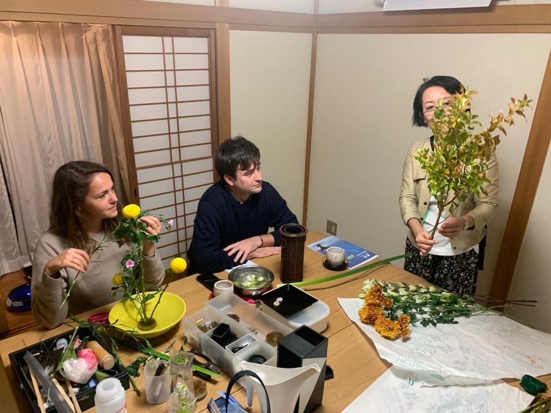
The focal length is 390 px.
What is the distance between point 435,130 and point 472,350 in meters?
0.78

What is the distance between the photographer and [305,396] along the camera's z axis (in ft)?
3.40

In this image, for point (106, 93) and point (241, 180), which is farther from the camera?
point (106, 93)

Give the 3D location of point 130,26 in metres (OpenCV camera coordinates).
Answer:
(-0.91, -1.13, 2.45)

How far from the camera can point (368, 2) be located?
2844 mm

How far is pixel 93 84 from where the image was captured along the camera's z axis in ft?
8.73

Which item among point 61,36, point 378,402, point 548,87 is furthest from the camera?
point 61,36

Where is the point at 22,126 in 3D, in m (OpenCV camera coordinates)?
(-1.87, -0.60, 2.90)

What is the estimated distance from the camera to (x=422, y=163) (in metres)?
1.48

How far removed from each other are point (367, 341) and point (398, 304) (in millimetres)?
237

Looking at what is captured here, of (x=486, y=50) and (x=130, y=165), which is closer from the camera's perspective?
(x=486, y=50)

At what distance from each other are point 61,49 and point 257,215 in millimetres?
1732

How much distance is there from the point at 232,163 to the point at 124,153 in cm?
101

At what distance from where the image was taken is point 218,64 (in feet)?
9.47

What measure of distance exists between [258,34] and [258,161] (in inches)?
55.8

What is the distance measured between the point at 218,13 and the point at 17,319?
2.57 metres

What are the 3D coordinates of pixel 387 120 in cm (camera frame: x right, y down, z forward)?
(84, -64, 292)

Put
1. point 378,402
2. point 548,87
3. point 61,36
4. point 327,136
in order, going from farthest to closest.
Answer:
point 327,136 → point 61,36 → point 548,87 → point 378,402

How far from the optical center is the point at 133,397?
1.12m

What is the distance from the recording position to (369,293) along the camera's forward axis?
1.56 meters

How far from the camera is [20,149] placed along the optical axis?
297 cm

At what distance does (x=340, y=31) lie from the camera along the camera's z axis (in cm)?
312
